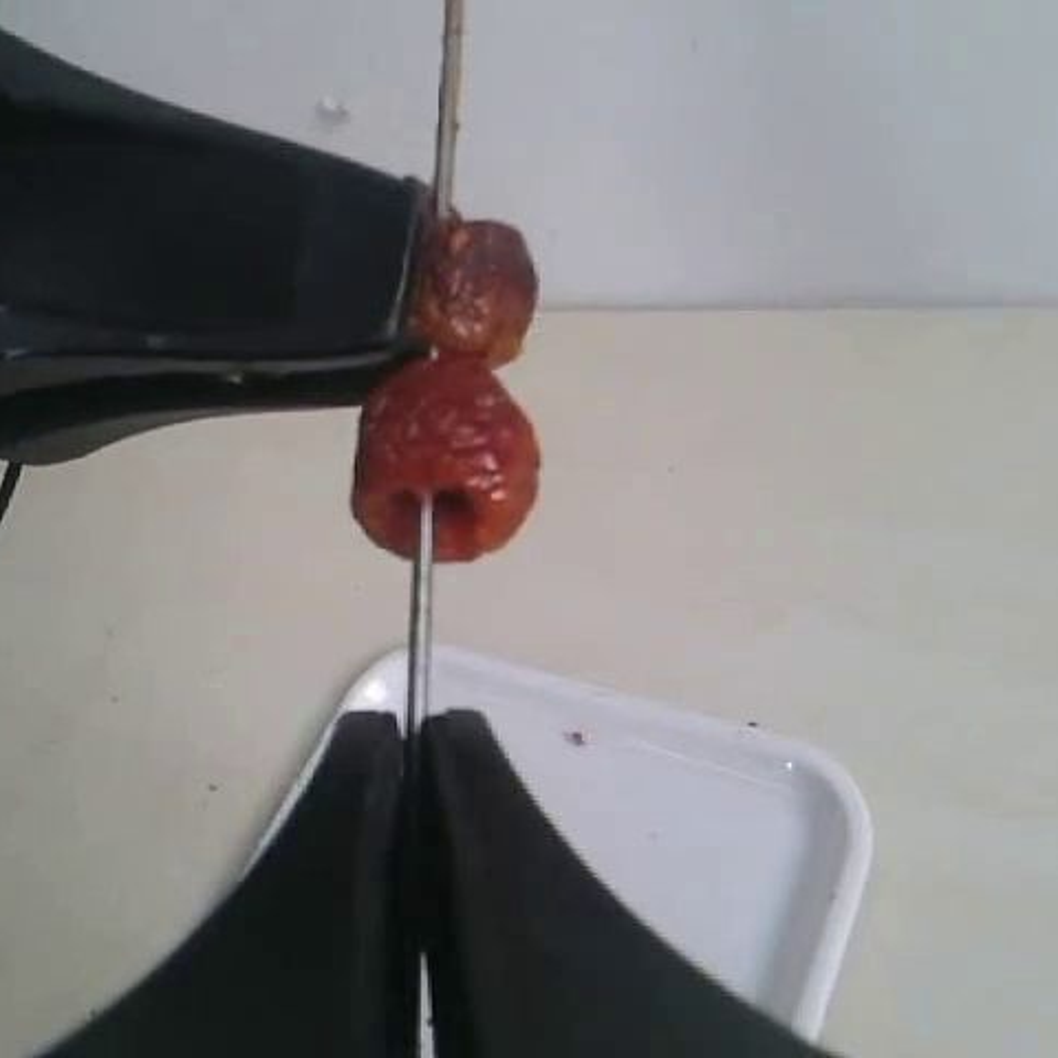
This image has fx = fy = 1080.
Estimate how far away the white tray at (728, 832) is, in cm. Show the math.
Real size ≈ 15.1 cm
Edges: (490, 659), (852, 926)
Size in the image = √((852 − 490)² + (926 − 659)²) = 450 px
Depth = focal length × real size / size in the image = 1080 × 15.1 / 450 = 36.2 cm
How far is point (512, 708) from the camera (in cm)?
39.7
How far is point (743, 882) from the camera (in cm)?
32.1
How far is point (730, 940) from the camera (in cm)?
31.2
